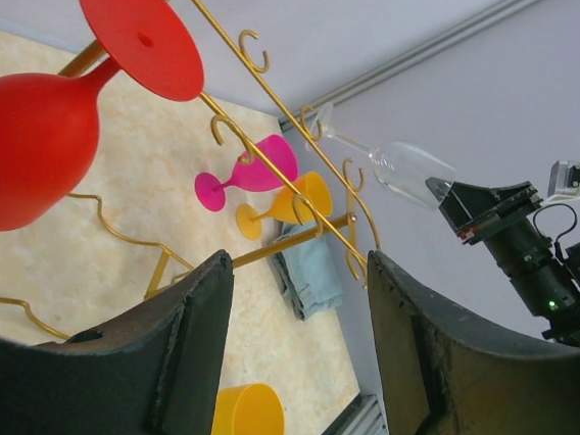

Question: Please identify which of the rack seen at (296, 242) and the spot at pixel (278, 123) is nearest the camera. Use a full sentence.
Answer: In the depth comparison of the rack seen at (296, 242) and the spot at pixel (278, 123), the closer one is the rack seen at (296, 242).

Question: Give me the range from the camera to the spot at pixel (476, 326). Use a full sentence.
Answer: The distance from the camera to the spot at pixel (476, 326) comes out to 3.1 in.

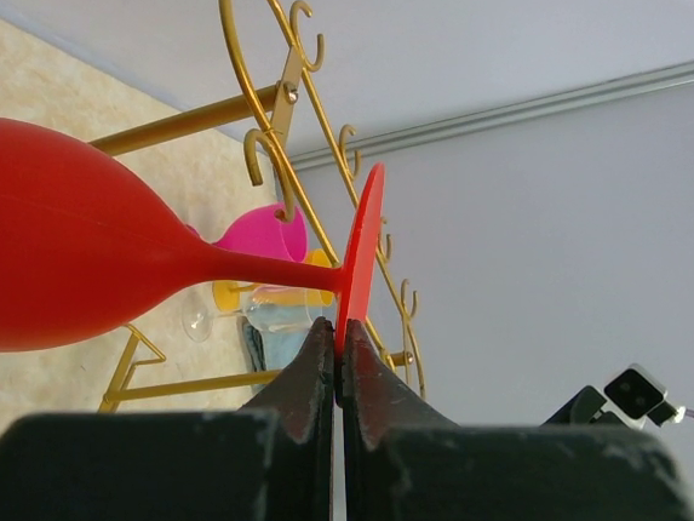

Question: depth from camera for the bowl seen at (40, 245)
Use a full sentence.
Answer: The camera is separated from the bowl seen at (40, 245) by 4.6 in.

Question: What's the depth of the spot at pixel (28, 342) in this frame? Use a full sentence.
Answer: The spot at pixel (28, 342) appears at a camera distance of 5.1 in.

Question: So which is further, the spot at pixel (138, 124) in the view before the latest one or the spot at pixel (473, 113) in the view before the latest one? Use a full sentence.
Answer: Between the spot at pixel (138, 124) in the view before the latest one and the spot at pixel (473, 113) in the view before the latest one, the object deeper in the scene is the spot at pixel (473, 113) in the view before the latest one.

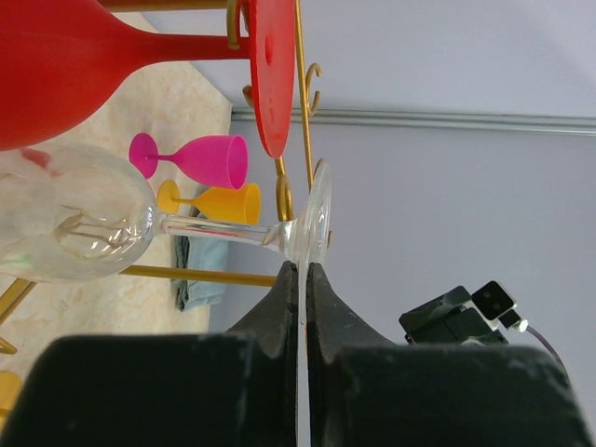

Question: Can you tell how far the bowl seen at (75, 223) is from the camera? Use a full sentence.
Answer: From the viewpoint of this photo, the bowl seen at (75, 223) is 5.9 in away.

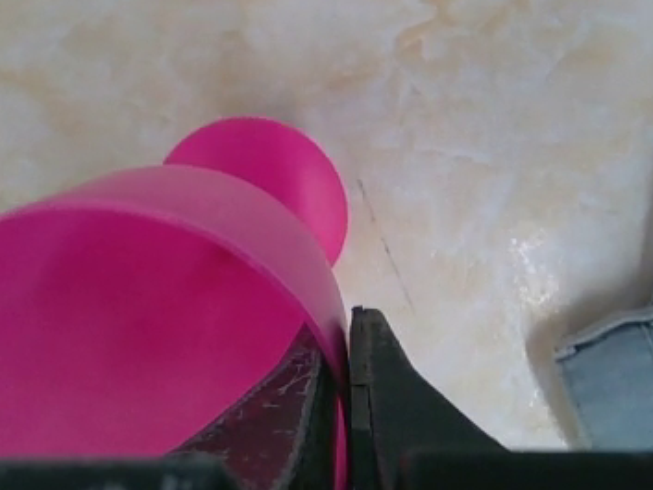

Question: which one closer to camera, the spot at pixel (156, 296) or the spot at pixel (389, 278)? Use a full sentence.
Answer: Of the spot at pixel (156, 296) and the spot at pixel (389, 278), the one in front from the camera's view is the spot at pixel (156, 296).

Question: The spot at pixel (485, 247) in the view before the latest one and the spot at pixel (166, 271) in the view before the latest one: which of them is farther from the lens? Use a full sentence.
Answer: Seen from the camera, of the spot at pixel (485, 247) in the view before the latest one and the spot at pixel (166, 271) in the view before the latest one the further one is the spot at pixel (485, 247) in the view before the latest one.

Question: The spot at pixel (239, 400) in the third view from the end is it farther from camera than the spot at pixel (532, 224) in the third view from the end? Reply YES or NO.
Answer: NO

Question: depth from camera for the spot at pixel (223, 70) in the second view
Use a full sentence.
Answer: By my estimate, the spot at pixel (223, 70) in the second view is 24.8 in from the camera.

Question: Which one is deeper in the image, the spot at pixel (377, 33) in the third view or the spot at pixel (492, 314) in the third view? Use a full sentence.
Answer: Ranking the spot at pixel (492, 314) in the third view and the spot at pixel (377, 33) in the third view by depth, the farther comes out as the spot at pixel (377, 33) in the third view.

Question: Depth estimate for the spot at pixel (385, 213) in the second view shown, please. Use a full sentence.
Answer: The spot at pixel (385, 213) in the second view shown sits 38.1 in from the camera.

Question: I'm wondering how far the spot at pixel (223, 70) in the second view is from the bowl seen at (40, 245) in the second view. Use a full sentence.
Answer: The Euclidean distance from the bowl seen at (40, 245) in the second view to the spot at pixel (223, 70) in the second view measures 22.6 in.

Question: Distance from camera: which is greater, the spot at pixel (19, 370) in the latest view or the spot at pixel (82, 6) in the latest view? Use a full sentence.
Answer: Of the spot at pixel (19, 370) in the latest view and the spot at pixel (82, 6) in the latest view, the one sitting further away is the spot at pixel (82, 6) in the latest view.

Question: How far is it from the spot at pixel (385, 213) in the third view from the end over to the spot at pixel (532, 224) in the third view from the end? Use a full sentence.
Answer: The distance of the spot at pixel (385, 213) in the third view from the end from the spot at pixel (532, 224) in the third view from the end is about 11.0 in.

